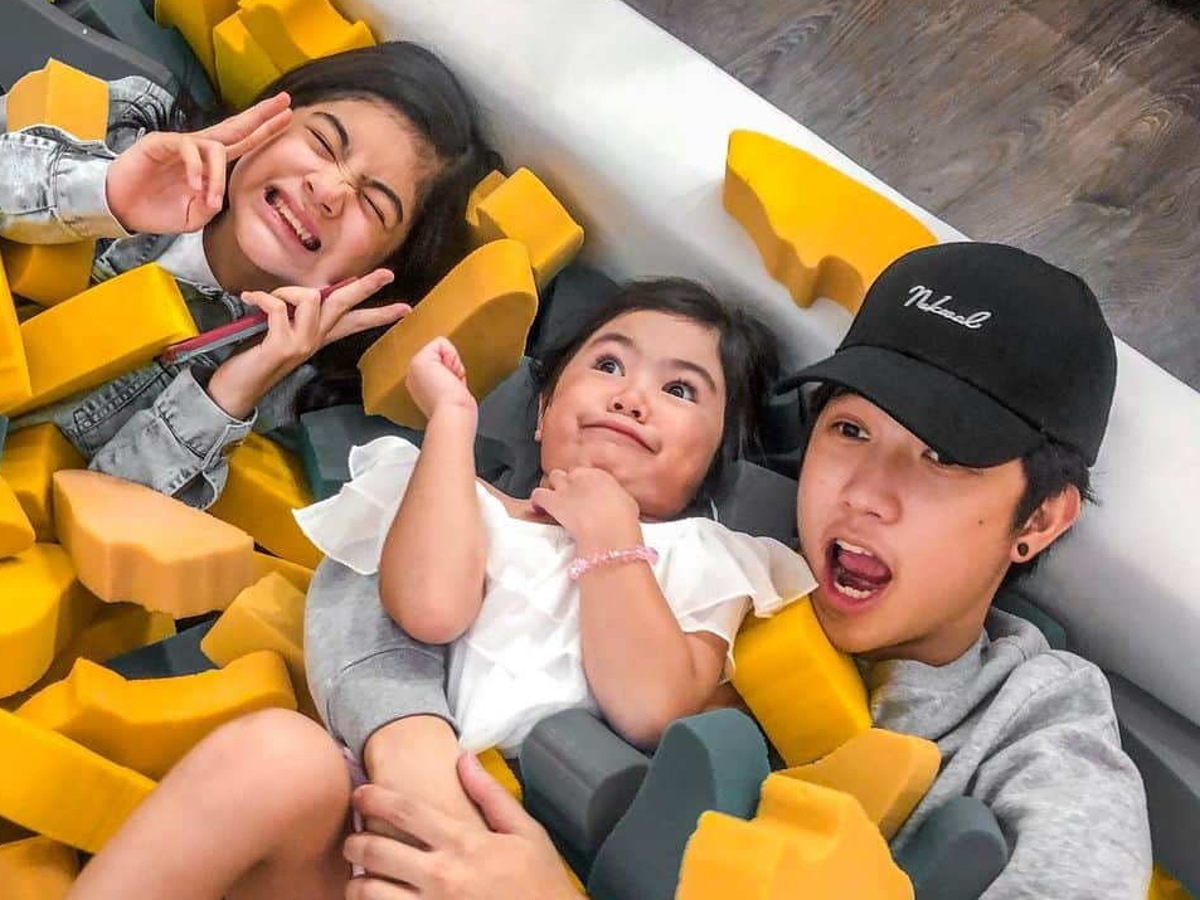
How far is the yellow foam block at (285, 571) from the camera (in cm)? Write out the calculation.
Edge pixels: (255, 552), (313, 573)
Physical size ≈ 5.6 cm
Size in the image = √((313 - 255)² + (573 - 552)²) = 62 px
Focal length ≈ 1420 px
Distance from the camera = focal length × physical size / size in the image = 1420 × 5.6 / 62 = 128.3 cm
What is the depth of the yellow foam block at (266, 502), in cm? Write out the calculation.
Edge pixels: (211, 507), (319, 561)
Physical size ≈ 11.7 cm
Size in the image = √((319 - 211)² + (561 - 507)²) = 121 px
Distance from the camera = focal length × physical size / size in the image = 1420 × 11.7 / 121 = 137.3 cm
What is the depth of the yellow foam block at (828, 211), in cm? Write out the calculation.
Edge pixels: (732, 132), (930, 245)
Physical size ≈ 20.3 cm
Size in the image = √((930 - 732)² + (245 - 132)²) = 228 px
Distance from the camera = focal length × physical size / size in the image = 1420 × 20.3 / 228 = 126.4 cm
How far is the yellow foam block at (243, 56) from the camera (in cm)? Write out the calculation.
Edge pixels: (213, 30), (260, 95)
Physical size ≈ 8.7 cm
Size in the image = √((260 - 213)² + (95 - 30)²) = 80 px
Distance from the camera = focal length × physical size / size in the image = 1420 × 8.7 / 80 = 154.4 cm
